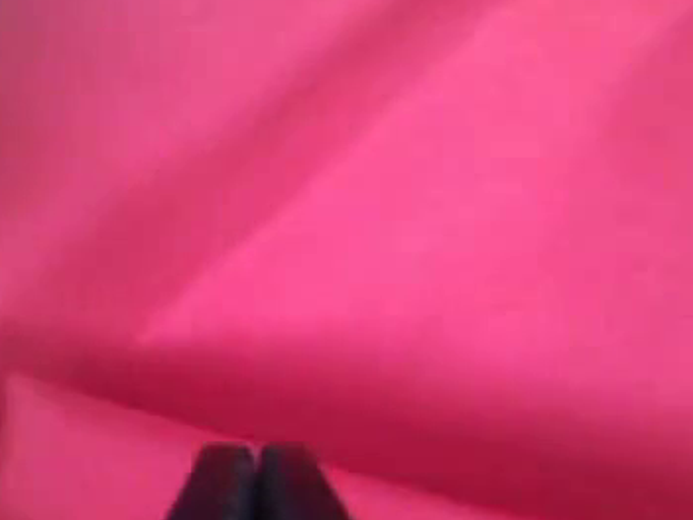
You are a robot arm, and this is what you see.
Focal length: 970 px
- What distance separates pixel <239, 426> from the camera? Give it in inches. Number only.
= 7.8
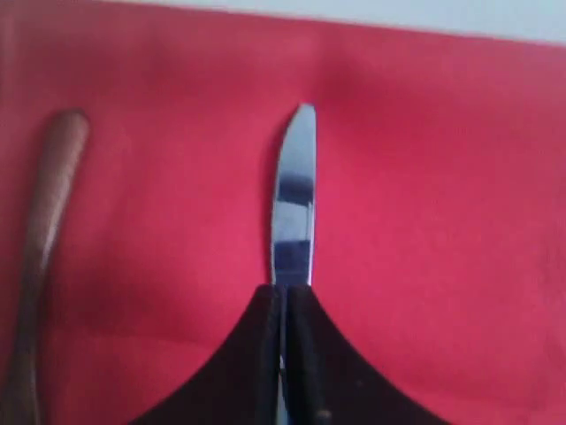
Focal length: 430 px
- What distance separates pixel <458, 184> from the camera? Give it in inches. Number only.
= 6.6
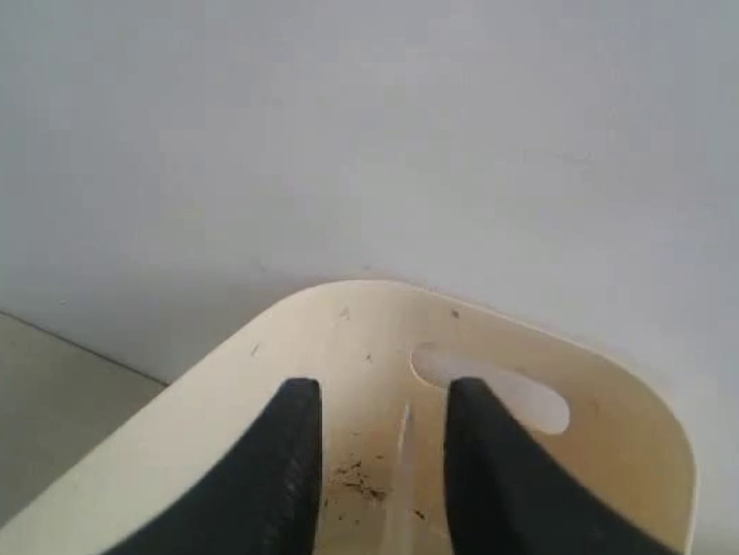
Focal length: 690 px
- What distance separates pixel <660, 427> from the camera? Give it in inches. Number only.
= 10.0
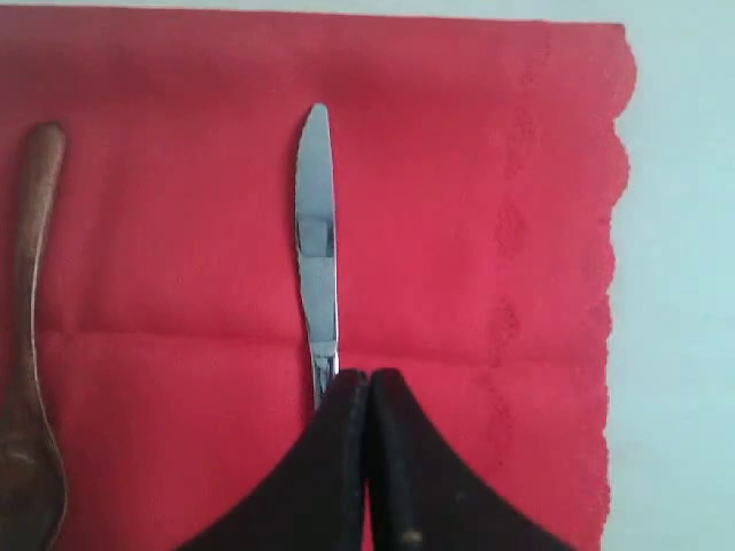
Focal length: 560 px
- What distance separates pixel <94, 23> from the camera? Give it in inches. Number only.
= 9.5
